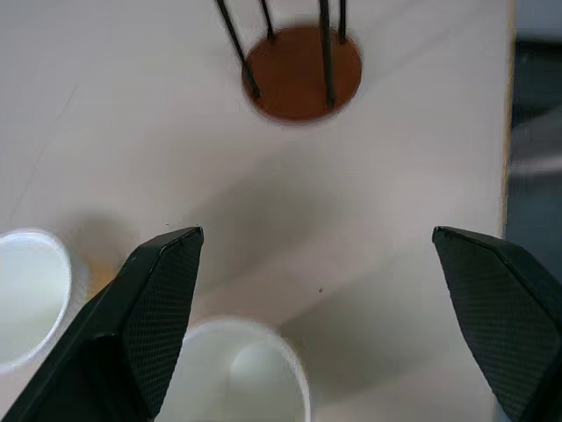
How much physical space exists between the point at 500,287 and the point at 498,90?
252mm

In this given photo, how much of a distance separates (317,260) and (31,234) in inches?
7.25

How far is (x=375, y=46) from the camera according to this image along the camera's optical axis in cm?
29.3

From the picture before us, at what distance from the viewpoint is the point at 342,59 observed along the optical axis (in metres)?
0.288

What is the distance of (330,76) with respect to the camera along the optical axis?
10.14 inches

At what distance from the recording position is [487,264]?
7.6cm

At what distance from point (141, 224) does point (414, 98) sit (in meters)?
0.244

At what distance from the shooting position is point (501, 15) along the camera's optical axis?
280 millimetres

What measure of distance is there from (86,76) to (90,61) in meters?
0.019

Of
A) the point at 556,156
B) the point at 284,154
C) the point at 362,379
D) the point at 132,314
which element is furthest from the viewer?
the point at 556,156

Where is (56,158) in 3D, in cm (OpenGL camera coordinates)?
(-21.6, 5.2, -33.1)

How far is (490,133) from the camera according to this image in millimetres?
256

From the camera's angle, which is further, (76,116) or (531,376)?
(76,116)

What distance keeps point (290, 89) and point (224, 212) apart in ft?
0.379

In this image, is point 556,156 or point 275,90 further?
point 556,156

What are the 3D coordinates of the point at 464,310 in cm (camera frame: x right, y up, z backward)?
(4.6, -2.5, -8.7)

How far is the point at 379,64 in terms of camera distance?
287 millimetres

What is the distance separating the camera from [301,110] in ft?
0.924

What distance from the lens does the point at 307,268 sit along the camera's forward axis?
0.251 meters

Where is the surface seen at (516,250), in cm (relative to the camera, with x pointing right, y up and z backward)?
(5.1, -0.8, -7.5)

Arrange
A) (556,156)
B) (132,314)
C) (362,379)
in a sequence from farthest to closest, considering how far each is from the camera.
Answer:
1. (556,156)
2. (362,379)
3. (132,314)

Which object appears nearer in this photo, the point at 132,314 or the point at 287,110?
the point at 132,314

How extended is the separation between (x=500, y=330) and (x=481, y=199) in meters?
0.198
